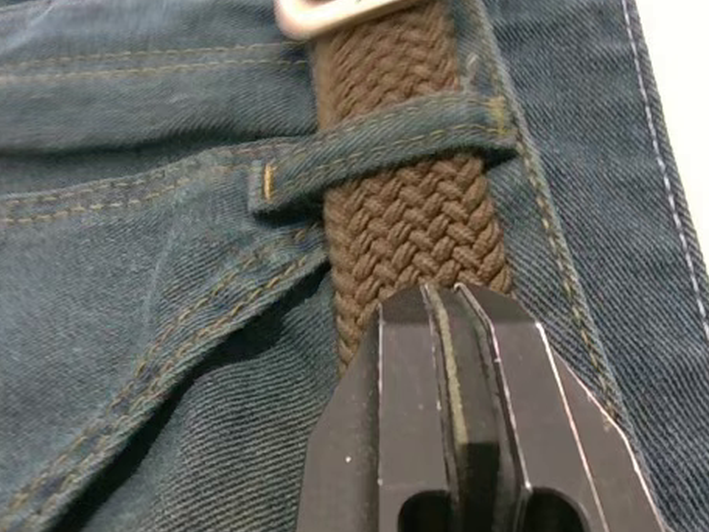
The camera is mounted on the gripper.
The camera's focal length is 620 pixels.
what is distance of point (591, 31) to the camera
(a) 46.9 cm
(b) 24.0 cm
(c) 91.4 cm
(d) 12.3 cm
(d) 12.3 cm
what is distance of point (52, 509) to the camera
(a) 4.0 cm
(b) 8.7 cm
(b) 8.7 cm
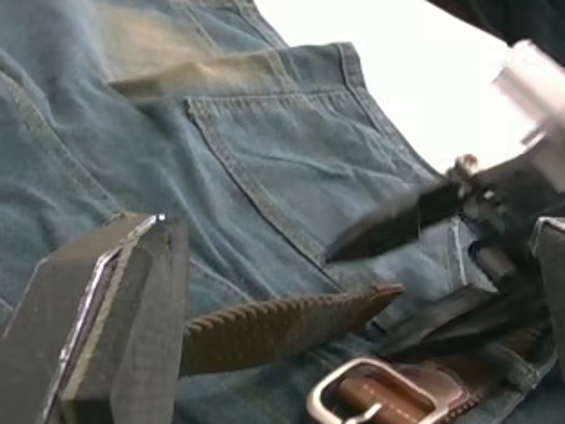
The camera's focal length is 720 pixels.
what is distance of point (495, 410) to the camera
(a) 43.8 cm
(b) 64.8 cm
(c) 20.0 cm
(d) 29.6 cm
(d) 29.6 cm
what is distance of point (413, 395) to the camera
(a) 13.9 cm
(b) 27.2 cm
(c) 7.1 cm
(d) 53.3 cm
(b) 27.2 cm
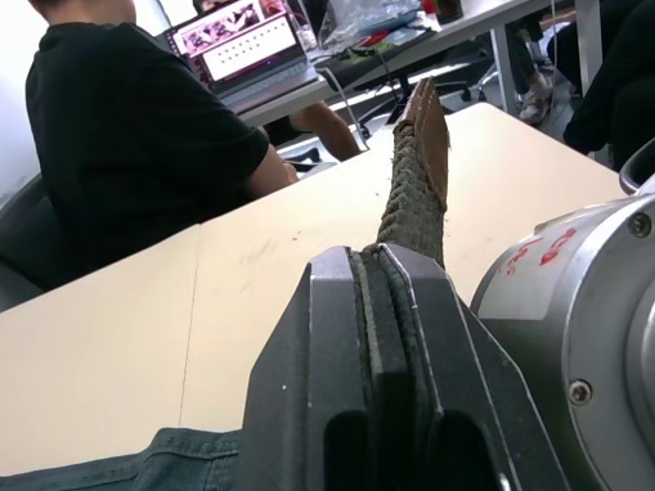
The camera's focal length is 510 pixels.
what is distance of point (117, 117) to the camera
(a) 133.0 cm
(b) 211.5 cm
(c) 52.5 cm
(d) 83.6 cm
(d) 83.6 cm
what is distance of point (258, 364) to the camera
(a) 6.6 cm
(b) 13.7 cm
(a) 6.6 cm
